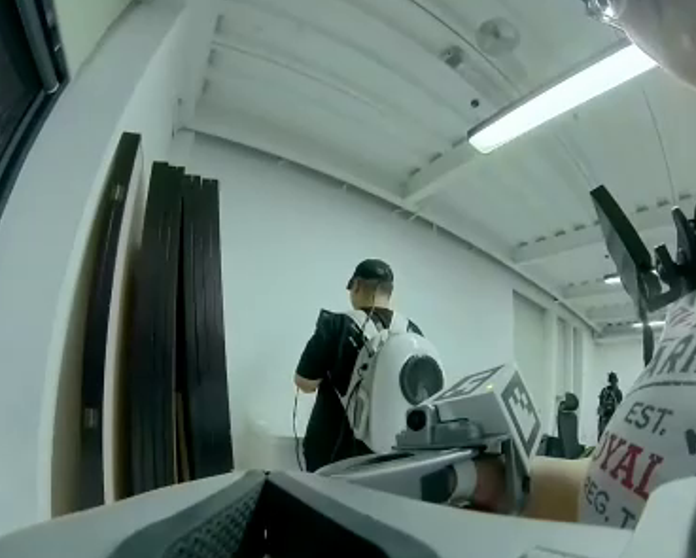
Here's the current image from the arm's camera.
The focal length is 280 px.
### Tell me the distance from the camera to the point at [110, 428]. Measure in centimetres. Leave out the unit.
52.4

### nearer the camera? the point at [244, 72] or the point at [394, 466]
point at [394, 466]

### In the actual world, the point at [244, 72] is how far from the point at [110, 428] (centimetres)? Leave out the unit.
209.2

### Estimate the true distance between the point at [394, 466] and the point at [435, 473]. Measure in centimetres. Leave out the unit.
2.7

